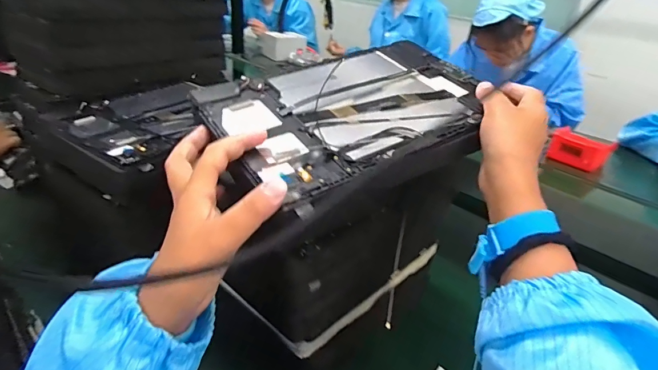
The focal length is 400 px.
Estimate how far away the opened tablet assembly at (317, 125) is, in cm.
32.7
